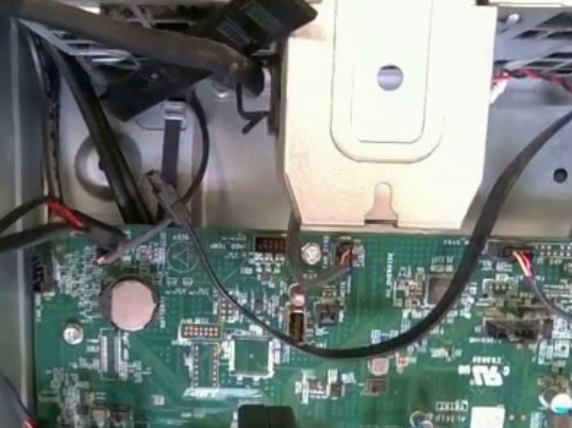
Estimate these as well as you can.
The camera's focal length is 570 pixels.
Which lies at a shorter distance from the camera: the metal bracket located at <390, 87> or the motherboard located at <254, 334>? metal bracket
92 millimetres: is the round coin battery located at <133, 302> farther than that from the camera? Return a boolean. true
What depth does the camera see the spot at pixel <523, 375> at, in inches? 9.3
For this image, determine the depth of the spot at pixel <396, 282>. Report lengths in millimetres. 230
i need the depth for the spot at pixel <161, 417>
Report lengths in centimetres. 22.6
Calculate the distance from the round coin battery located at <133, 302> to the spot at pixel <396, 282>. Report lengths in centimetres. 10.4
